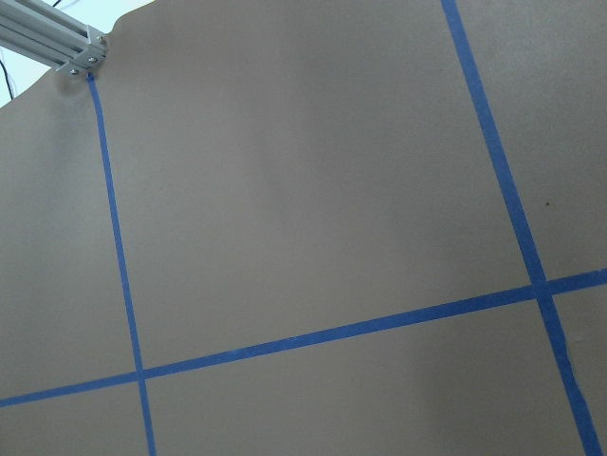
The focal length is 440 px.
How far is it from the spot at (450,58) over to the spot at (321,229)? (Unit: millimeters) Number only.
174
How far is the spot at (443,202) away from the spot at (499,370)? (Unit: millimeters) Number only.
130
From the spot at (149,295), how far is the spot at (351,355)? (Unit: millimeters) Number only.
233
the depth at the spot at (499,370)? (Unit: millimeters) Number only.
317
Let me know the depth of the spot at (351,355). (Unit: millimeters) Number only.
367
